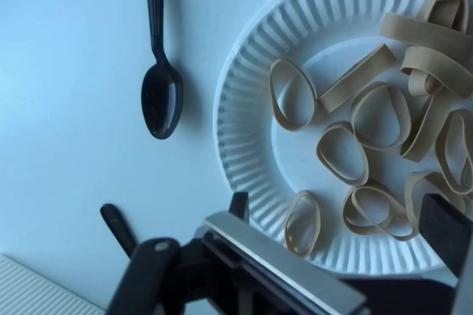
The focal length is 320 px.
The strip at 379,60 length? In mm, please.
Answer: 55 millimeters
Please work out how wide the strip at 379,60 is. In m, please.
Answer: 0.015 meters
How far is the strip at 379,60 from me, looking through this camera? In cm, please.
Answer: 20.4 centimeters
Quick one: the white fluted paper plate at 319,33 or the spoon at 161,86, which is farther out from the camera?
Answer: the spoon
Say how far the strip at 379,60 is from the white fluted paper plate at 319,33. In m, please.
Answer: 0.043 meters
